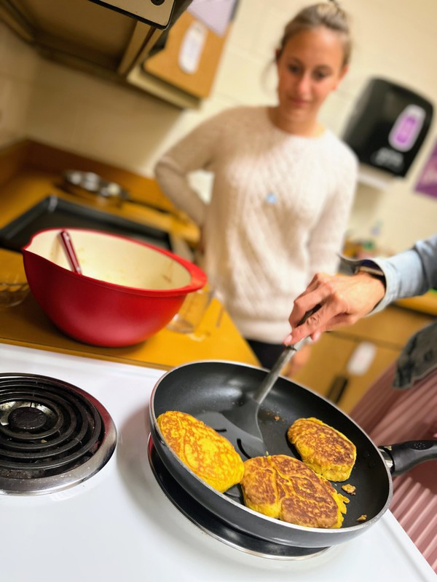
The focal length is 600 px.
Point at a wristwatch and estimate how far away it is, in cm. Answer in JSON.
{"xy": [364, 267], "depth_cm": 88.2}
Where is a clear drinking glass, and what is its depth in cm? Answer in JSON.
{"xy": [191, 311], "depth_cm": 98.9}
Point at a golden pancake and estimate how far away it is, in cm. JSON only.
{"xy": [290, 492], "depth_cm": 65.4}
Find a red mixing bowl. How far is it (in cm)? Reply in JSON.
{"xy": [108, 286], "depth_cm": 72.7}
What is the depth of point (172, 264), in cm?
90.0
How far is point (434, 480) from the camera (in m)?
0.832
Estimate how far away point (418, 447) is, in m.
0.710
